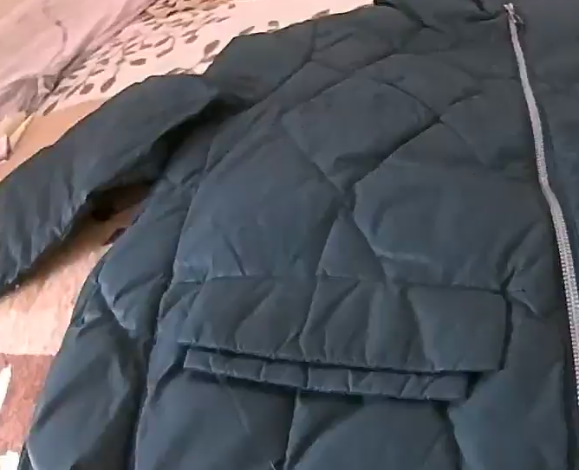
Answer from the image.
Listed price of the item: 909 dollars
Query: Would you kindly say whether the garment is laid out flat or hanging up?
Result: It is laid out flat.
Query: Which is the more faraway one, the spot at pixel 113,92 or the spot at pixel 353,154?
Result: The spot at pixel 113,92 is further away.
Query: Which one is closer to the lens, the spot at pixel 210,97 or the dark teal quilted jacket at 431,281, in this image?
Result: Going with the dark teal quilted jacket at 431,281.
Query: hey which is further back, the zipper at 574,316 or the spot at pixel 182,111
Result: My answer is the spot at pixel 182,111.
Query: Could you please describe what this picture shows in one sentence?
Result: A dark teal quilted jacket with a silver zipper and a flap pocket is spread out on patterned fabric in beige and brown tones.
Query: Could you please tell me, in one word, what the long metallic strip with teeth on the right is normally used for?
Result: Fastening
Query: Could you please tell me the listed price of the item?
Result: 909 dollars
